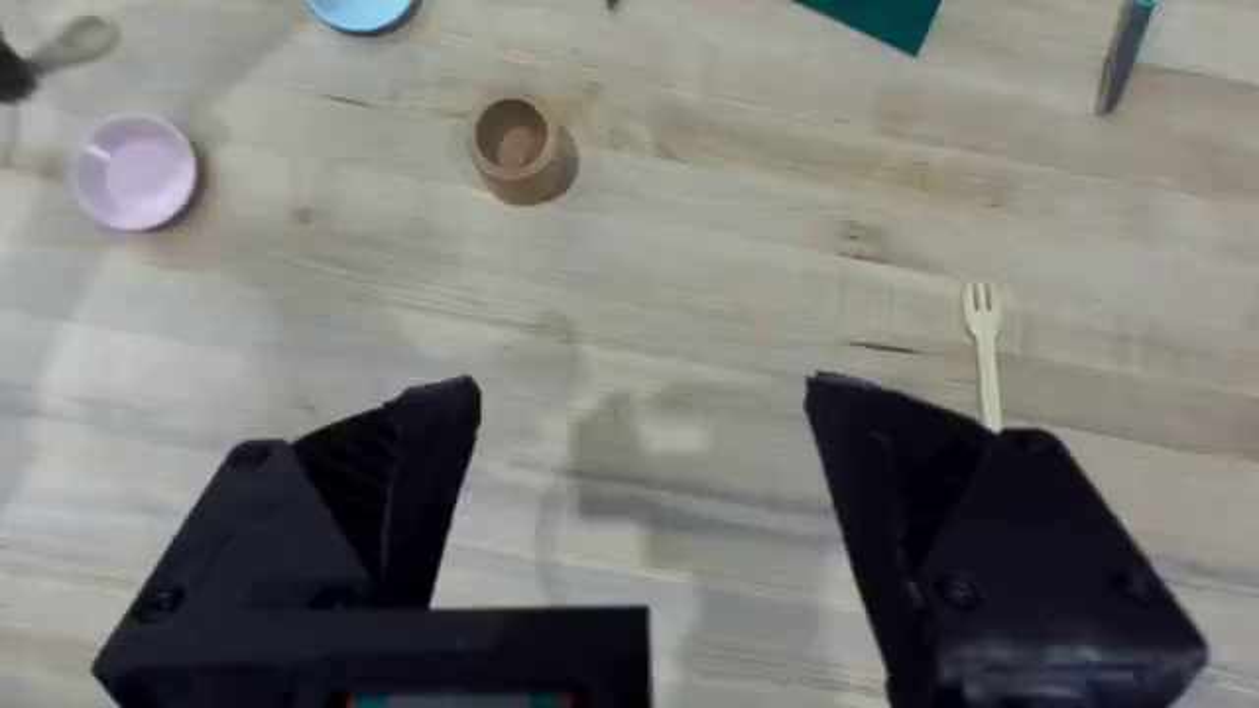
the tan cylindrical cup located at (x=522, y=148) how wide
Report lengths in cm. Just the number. 7.3
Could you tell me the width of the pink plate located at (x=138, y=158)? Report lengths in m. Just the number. 0.078
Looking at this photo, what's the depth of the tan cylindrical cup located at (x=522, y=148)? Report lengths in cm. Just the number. 46.8
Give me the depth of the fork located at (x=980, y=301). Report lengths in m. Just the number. 0.497
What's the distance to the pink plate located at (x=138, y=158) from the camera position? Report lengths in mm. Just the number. 478
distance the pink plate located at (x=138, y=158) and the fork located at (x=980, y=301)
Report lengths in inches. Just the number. 22.7
